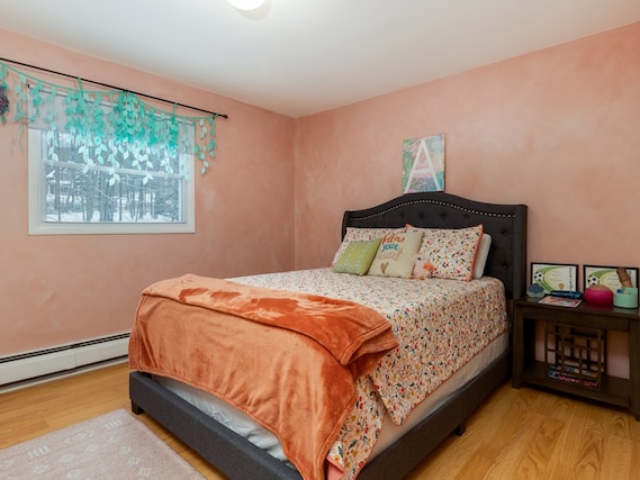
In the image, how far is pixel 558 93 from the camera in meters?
2.52

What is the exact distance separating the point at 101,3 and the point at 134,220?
1.54 m

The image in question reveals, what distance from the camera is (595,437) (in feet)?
6.06

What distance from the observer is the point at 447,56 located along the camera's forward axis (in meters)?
2.73

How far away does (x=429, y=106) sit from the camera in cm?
319

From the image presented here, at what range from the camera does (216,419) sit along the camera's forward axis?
162cm

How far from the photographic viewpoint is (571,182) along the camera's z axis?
2477mm

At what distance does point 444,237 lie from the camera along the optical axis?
2731mm

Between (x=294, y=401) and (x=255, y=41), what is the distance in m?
2.31

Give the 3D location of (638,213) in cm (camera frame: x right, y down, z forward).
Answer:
(197, -17, 225)

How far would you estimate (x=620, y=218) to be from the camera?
231 centimetres

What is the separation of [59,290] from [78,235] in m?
0.41

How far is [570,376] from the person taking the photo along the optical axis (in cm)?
227

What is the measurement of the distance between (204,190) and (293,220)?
117cm

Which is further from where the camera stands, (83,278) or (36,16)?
(83,278)

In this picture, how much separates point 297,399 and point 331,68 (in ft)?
8.44

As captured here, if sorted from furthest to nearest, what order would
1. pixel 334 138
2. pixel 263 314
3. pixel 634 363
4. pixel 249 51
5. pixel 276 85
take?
1. pixel 334 138
2. pixel 276 85
3. pixel 249 51
4. pixel 634 363
5. pixel 263 314

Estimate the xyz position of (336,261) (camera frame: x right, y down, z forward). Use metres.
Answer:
(0.14, 0.17, 3.03)

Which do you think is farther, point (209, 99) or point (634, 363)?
point (209, 99)

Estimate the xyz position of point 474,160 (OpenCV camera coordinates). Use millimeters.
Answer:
(1232, -638, 2937)

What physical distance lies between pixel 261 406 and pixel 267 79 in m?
2.71

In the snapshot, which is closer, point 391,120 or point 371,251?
point 371,251

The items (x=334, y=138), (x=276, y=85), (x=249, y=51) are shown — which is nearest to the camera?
(x=249, y=51)
